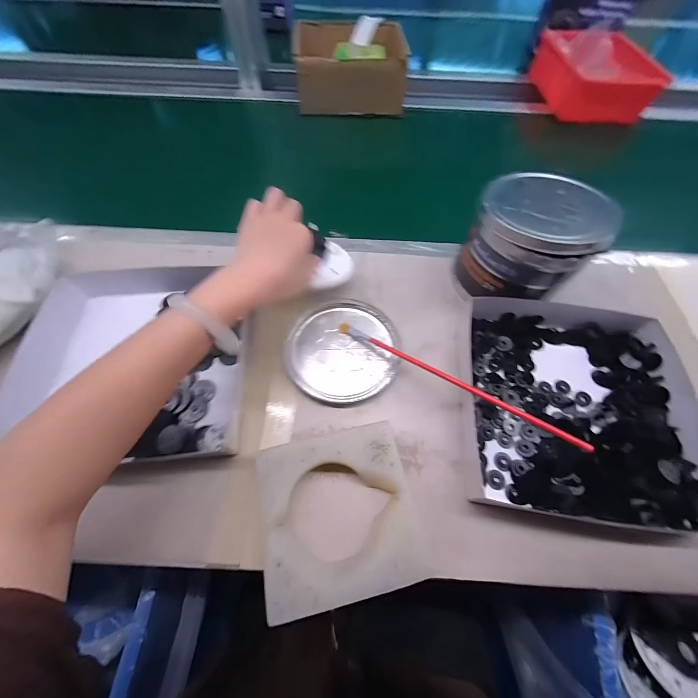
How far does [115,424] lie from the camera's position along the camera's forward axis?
0.632 feet

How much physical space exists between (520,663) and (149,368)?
58.7 cm

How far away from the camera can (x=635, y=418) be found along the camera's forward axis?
0.29 meters

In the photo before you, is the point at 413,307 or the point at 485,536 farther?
the point at 413,307

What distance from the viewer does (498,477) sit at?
0.906 ft

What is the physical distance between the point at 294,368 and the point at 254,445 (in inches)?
3.48

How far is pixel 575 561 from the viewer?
25.2 centimetres

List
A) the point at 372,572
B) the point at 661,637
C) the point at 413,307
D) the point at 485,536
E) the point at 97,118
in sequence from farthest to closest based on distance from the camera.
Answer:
the point at 97,118, the point at 661,637, the point at 413,307, the point at 485,536, the point at 372,572

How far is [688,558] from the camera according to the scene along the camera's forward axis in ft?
0.77

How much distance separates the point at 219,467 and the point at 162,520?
0.187 feet

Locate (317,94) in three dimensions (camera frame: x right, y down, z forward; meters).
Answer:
(-0.060, -0.481, 0.554)

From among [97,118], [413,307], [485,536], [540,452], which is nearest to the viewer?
[485,536]

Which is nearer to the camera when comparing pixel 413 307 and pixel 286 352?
pixel 286 352

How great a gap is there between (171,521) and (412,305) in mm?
331

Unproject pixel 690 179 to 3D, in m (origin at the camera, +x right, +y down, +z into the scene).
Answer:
(1.225, -0.609, 1.051)

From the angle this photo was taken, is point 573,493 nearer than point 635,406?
Yes

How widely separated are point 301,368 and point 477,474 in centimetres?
20.4

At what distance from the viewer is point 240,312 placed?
0.23 meters

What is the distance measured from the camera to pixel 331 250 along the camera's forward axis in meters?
0.36

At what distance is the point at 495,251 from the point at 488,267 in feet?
0.06

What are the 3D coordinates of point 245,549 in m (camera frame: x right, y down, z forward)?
(-0.088, 0.170, 0.248)

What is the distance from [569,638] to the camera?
0.36m

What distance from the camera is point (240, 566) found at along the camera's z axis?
0.797ft
